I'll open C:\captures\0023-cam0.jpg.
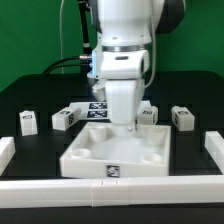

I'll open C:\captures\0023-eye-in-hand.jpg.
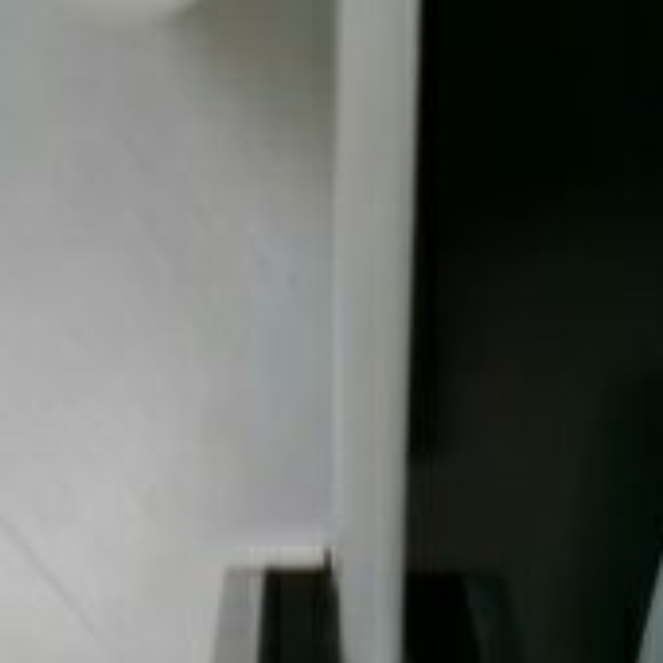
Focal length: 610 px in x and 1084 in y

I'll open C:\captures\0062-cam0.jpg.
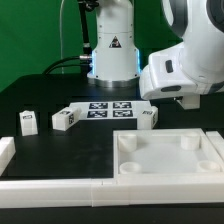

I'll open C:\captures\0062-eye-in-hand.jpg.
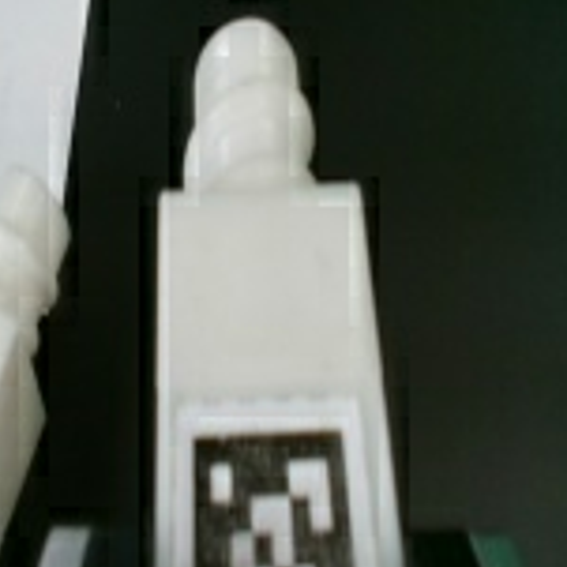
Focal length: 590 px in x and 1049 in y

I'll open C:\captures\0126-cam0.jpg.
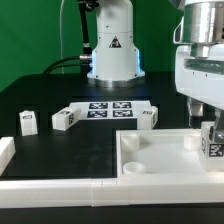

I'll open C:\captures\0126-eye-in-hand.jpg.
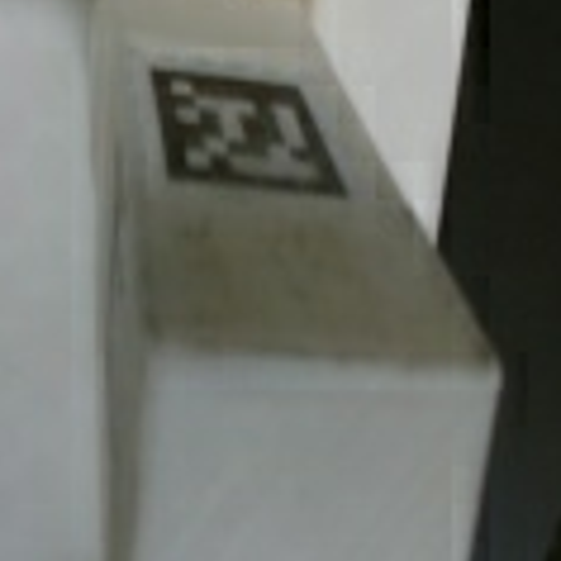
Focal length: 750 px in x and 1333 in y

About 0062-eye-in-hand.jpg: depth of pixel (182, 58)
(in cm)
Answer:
about 20.5 cm
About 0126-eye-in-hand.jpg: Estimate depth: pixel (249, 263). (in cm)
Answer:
about 7.0 cm
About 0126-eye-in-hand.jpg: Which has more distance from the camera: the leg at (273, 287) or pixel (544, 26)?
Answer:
pixel (544, 26)
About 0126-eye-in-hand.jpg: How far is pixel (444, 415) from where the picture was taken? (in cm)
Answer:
about 6.7 cm
